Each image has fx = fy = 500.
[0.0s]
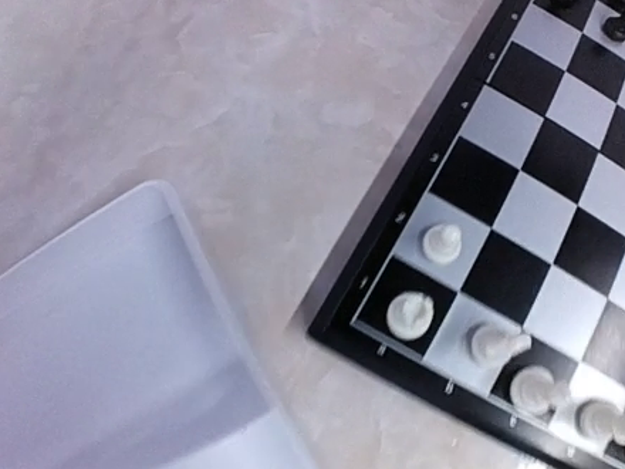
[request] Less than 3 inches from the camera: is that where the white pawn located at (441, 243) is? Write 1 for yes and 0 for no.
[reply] 0
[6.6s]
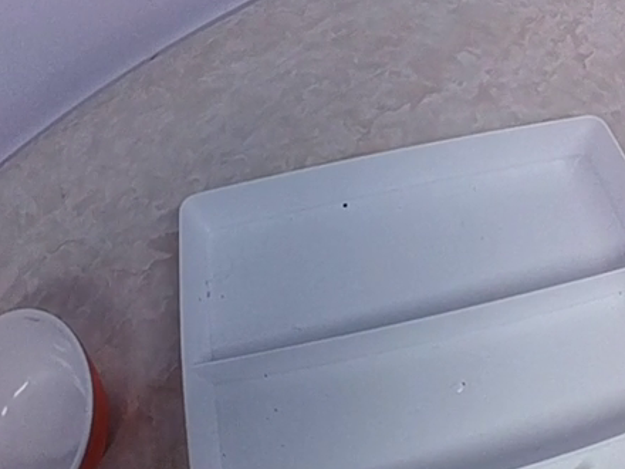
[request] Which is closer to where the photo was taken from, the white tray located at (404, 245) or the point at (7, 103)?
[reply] white tray located at (404, 245)
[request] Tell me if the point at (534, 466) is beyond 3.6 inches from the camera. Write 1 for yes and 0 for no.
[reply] 1
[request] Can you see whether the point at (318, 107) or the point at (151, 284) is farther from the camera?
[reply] point at (318, 107)
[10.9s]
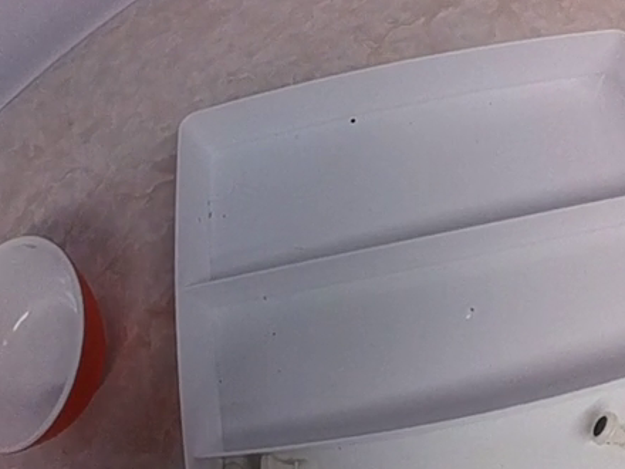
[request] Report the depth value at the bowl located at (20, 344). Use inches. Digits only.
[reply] 11
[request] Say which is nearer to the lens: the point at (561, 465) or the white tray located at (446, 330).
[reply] point at (561, 465)
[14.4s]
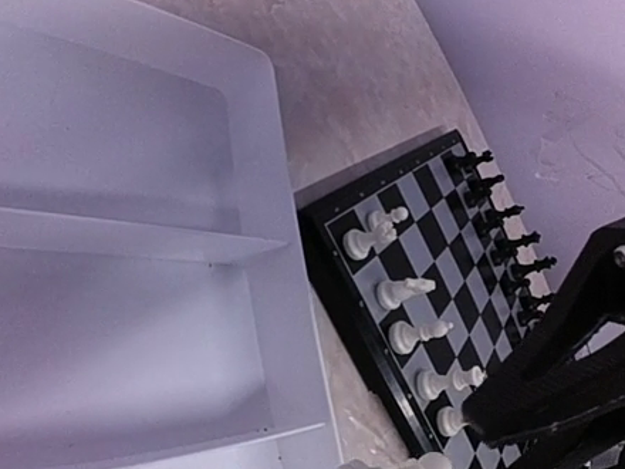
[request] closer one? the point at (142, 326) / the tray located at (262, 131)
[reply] point at (142, 326)
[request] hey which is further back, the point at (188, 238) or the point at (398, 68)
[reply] point at (398, 68)
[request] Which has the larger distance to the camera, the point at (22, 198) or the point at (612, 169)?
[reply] point at (612, 169)
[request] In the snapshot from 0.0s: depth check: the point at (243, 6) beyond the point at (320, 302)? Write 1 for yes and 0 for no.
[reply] 1
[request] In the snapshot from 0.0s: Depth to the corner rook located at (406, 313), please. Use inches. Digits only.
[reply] 8
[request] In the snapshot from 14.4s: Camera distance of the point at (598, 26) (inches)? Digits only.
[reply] 21
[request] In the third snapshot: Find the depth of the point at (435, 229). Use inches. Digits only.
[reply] 10
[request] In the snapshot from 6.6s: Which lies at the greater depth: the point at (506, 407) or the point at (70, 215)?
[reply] point at (70, 215)
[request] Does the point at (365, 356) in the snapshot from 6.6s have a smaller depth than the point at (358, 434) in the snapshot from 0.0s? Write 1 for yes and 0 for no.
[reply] 0
